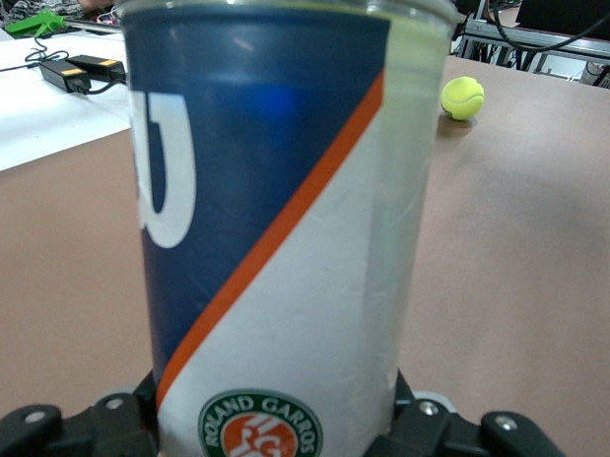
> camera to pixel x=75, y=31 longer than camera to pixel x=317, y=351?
Yep
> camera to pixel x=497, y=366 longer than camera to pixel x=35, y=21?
Nope
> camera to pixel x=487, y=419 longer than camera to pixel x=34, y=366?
Nope
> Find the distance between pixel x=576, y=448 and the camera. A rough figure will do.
The distance between the lens and pixel x=576, y=448 is 233 mm.
